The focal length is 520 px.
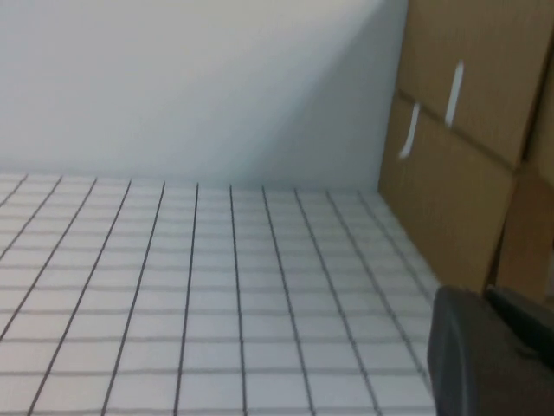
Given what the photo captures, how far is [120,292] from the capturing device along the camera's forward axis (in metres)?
0.50

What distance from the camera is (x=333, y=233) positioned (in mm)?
652

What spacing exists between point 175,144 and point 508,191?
481 millimetres

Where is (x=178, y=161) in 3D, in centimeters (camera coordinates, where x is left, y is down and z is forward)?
(14.8, -7.6, 77.6)

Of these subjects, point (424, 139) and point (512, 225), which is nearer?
point (512, 225)

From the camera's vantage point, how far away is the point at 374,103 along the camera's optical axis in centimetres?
74.6

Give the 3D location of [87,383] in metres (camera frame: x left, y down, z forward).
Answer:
(0.139, 0.124, 0.387)

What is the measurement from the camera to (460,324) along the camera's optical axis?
0.317 ft

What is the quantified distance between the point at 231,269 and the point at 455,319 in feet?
1.52

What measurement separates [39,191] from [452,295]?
0.71 metres

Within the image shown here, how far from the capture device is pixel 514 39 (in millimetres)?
437

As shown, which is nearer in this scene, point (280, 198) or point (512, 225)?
point (512, 225)

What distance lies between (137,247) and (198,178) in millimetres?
223

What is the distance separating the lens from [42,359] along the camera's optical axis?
0.41 metres

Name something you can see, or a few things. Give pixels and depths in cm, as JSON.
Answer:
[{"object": "white wall", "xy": [200, 87], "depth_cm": 73.0}]

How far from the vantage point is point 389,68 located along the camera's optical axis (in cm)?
72.6

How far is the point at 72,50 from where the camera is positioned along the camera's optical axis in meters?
0.71

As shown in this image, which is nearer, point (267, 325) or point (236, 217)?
point (267, 325)
